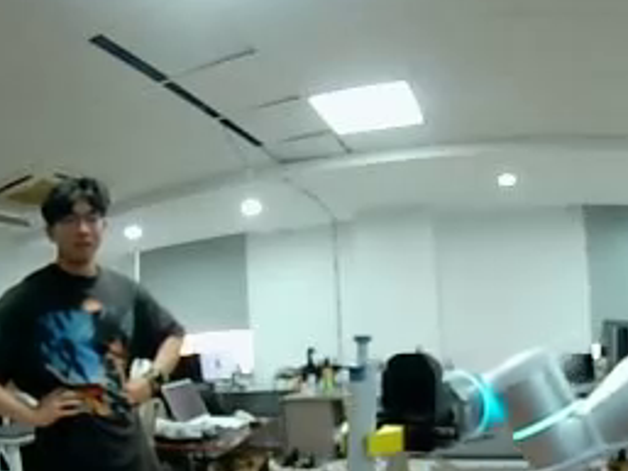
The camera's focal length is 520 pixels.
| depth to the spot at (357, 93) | 3.01 meters |
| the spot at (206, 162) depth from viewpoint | 4.04 meters |
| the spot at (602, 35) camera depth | 2.21 meters |
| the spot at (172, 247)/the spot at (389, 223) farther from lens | the spot at (172, 247) |
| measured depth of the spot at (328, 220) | 5.75 meters |
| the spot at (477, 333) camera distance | 5.00 meters |
